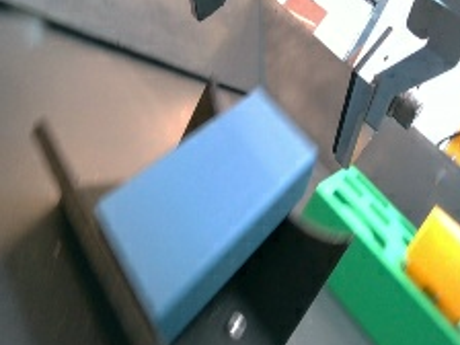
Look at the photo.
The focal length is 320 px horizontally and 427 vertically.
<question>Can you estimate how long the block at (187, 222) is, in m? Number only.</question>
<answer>0.101</answer>
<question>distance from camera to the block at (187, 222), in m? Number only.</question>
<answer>0.138</answer>
